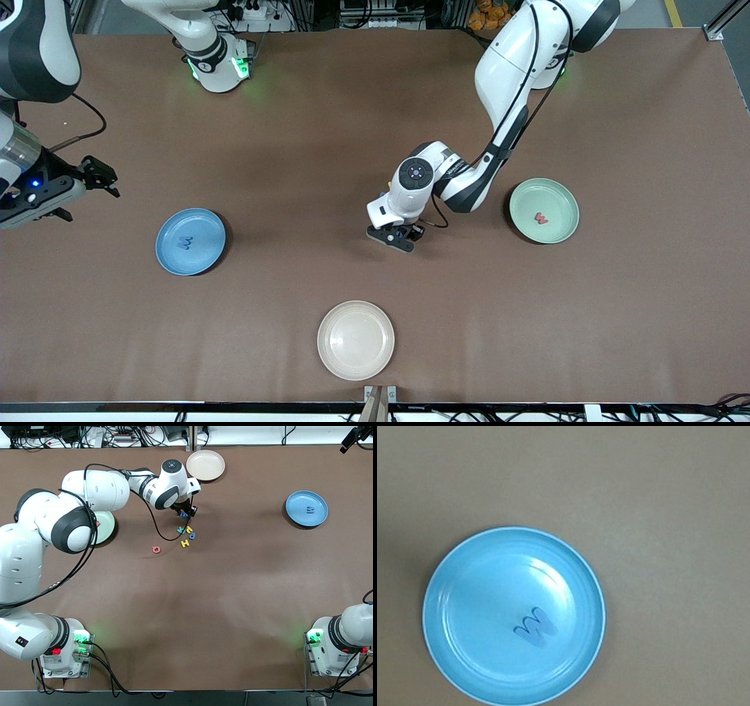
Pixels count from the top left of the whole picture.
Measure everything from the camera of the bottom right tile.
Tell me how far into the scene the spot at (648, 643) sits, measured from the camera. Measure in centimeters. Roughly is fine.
52 cm.
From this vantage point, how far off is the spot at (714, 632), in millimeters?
525 mm.
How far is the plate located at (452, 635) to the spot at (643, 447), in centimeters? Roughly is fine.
30 cm.
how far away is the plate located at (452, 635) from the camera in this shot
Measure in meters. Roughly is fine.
0.50 m.
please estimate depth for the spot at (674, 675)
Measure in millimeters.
524 mm.
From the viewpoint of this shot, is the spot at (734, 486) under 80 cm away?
Yes.
